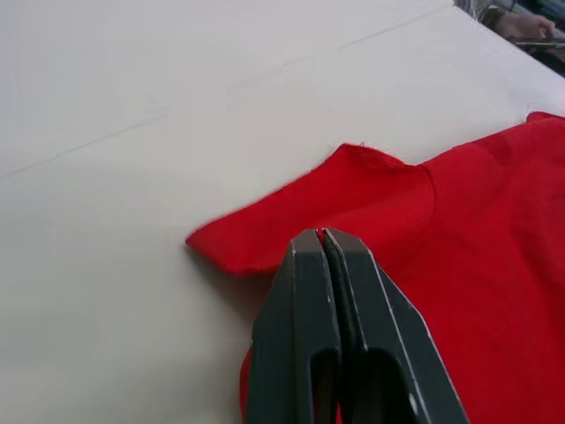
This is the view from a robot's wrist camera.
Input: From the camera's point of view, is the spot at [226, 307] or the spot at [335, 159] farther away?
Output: the spot at [335, 159]
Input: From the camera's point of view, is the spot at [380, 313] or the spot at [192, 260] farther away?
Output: the spot at [192, 260]
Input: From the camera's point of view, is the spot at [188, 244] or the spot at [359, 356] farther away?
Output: the spot at [188, 244]
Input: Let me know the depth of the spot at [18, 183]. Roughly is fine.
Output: about 14 centimetres
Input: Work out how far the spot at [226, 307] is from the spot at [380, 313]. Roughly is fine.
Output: about 8 centimetres
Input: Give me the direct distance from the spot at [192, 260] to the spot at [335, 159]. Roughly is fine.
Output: about 10 centimetres
